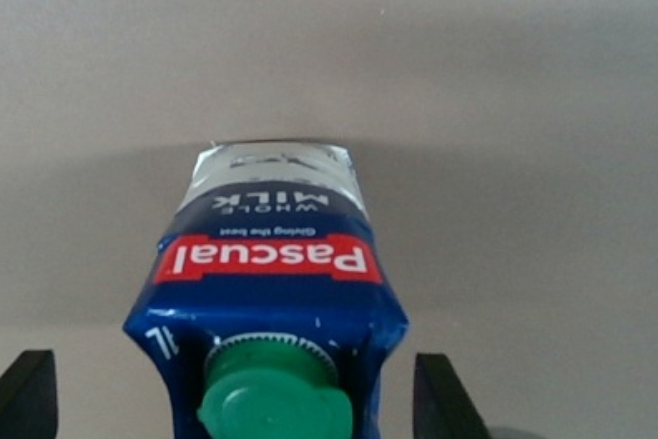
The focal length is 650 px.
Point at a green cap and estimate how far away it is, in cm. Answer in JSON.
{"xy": [274, 408], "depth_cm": 14.0}
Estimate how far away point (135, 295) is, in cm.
34.6
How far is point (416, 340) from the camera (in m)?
0.355
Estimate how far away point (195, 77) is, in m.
0.319
